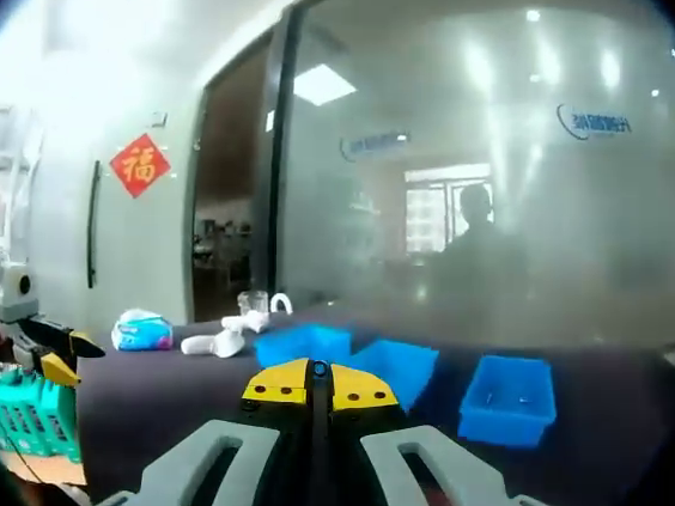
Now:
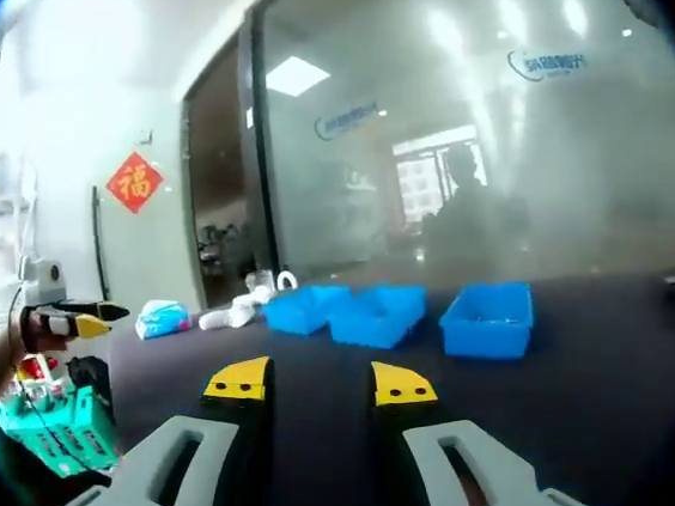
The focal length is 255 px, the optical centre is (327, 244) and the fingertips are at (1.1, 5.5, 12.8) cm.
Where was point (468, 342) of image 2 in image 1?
[485, 429]
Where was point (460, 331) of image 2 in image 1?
[478, 417]
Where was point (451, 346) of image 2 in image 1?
[469, 431]
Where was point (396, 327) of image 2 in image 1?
[405, 397]
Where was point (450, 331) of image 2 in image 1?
[469, 418]
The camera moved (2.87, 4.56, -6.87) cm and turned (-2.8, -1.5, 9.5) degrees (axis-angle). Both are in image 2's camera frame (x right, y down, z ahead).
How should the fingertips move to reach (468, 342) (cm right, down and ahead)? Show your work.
In image 1: (485, 429)
Lens distortion: too large to triangulate
Estimated depth ≈ 26.0 cm
Right of the camera ≈ 17.3 cm
Down from the camera ≈ 12.0 cm
Offset = (right, down, depth) - fingertips = (17.3, 12.0, 26.0) - (1.1, 5.5, 12.8) = (16.2, 6.5, 13.2) cm
Would closing now pinch that exact spot? no
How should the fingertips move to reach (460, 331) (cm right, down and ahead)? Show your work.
In image 1: (478, 417)
Lens distortion: too large to triangulate
Estimated depth ≈ 26.7 cm
Right of the camera ≈ 16.2 cm
Down from the camera ≈ 10.7 cm
Offset = (right, down, depth) - fingertips = (16.2, 10.7, 26.7) - (1.1, 5.5, 12.8) = (15.1, 5.2, 13.9) cm
Would closing now pinch that exact spot? no
